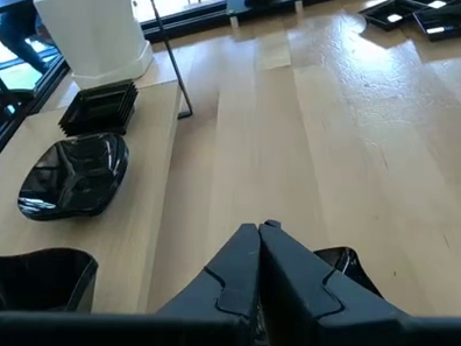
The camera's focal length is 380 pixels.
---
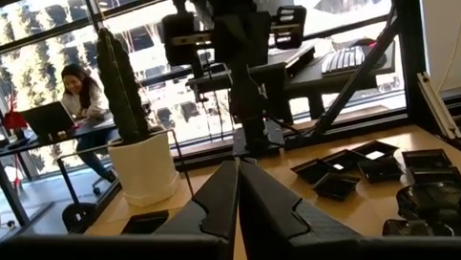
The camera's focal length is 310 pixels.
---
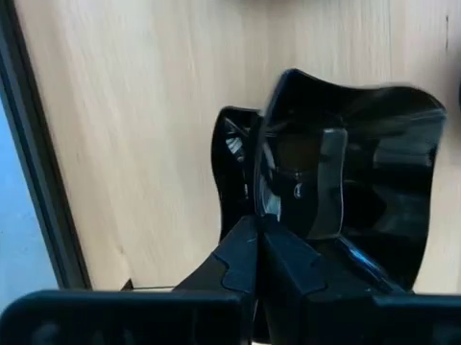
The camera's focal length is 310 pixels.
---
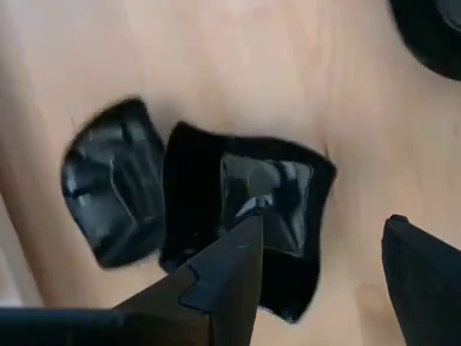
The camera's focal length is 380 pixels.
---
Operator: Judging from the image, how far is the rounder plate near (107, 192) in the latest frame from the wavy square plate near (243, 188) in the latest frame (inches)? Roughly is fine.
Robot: It comes to 3 in.
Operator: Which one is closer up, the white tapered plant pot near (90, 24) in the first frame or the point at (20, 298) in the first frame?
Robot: The point at (20, 298) in the first frame is in front.
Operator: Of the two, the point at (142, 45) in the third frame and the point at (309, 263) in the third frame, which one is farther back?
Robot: The more distant is the point at (142, 45) in the third frame.
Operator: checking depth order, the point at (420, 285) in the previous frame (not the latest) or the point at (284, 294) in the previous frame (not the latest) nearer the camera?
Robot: That would be the point at (284, 294) in the previous frame (not the latest).
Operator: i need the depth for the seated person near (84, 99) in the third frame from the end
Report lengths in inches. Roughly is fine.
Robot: 99 in from the camera.
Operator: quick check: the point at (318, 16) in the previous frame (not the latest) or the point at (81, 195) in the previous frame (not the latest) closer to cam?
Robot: The point at (318, 16) in the previous frame (not the latest).
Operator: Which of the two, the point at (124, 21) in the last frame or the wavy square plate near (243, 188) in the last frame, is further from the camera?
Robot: The point at (124, 21) in the last frame lies farther out.
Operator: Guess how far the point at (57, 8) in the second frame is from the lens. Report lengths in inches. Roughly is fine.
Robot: It's 124 in away.
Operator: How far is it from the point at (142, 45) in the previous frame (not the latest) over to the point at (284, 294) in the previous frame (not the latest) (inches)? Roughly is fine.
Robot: About 8 in, straight-line.
